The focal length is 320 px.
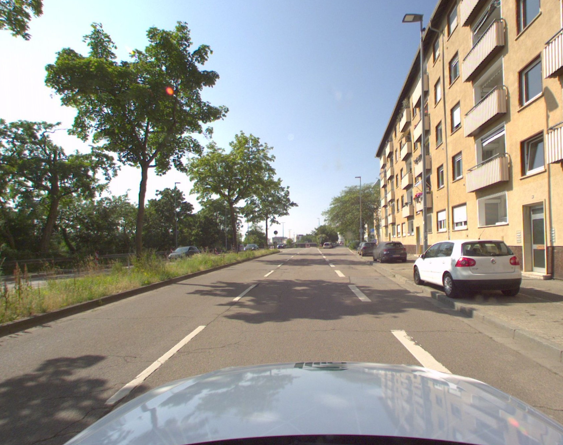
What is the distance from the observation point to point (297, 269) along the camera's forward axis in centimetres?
1800

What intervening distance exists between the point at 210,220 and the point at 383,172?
32427 mm

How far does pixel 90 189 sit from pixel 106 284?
20.7 metres

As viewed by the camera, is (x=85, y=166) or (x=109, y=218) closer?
(x=85, y=166)

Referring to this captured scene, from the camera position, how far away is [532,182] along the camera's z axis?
35.5ft

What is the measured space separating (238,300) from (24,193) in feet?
80.1

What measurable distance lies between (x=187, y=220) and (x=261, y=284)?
149ft

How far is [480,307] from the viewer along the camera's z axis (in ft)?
20.5

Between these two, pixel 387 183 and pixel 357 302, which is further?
pixel 387 183

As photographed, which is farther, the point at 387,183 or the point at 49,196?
the point at 387,183

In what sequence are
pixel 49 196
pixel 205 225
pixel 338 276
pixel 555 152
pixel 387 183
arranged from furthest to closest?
pixel 205 225 > pixel 387 183 > pixel 49 196 > pixel 338 276 > pixel 555 152

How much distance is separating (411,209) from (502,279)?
21518 mm

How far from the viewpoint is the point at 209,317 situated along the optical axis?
658 cm

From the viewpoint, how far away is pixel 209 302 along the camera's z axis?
820 cm

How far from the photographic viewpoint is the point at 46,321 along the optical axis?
6.64 m

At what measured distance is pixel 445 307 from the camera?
7.08 meters

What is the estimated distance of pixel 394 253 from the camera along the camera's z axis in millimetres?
19847

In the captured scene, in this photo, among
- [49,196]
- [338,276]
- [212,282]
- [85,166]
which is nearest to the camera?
[212,282]

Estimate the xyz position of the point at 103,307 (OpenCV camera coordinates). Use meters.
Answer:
(-4.15, 1.99, 8.00)

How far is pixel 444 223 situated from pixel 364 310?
15.8 meters

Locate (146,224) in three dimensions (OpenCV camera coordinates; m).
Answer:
(-16.24, 0.29, 41.53)

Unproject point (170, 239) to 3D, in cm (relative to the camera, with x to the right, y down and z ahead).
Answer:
(-1568, 247, 4813)

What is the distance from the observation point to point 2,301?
6.44 metres
